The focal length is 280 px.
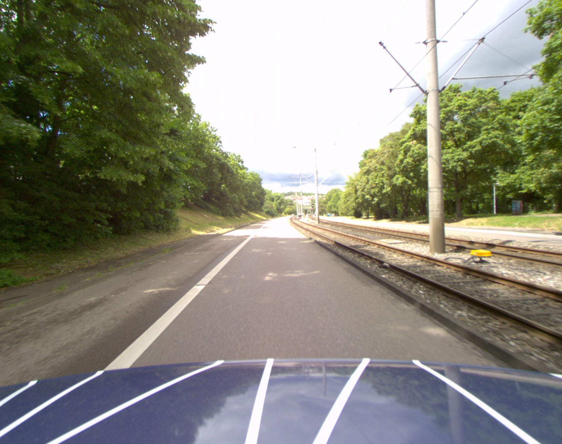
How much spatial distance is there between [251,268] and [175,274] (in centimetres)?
230

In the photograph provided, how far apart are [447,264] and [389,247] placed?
4.08 metres

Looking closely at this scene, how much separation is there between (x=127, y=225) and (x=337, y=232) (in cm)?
1558

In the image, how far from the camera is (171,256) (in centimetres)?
1195

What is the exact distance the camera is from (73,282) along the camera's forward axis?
7188mm

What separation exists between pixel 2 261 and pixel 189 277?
4.86 meters

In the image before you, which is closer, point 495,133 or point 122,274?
point 122,274

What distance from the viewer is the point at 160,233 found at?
1816 centimetres

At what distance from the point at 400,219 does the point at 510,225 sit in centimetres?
1834

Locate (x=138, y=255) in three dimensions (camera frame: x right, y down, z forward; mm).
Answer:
(-6152, 1426, 11966)

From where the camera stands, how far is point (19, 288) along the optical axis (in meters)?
6.31

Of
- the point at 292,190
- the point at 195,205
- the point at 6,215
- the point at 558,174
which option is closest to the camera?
the point at 6,215

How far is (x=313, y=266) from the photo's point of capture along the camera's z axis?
9.02 m

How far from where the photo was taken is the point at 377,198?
4351cm

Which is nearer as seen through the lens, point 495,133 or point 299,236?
point 299,236

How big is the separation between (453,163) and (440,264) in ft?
65.5

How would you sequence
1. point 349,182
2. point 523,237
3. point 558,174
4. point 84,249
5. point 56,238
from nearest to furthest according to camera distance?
1. point 56,238
2. point 84,249
3. point 523,237
4. point 558,174
5. point 349,182

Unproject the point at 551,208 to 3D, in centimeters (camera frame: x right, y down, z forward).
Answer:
(3062, -151, 3337)

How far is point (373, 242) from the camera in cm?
1533

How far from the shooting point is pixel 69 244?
9453 mm

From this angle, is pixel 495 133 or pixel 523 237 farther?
pixel 495 133

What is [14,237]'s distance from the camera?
7.36m

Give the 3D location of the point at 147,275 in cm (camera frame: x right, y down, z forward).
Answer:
(-397, 159, 828)
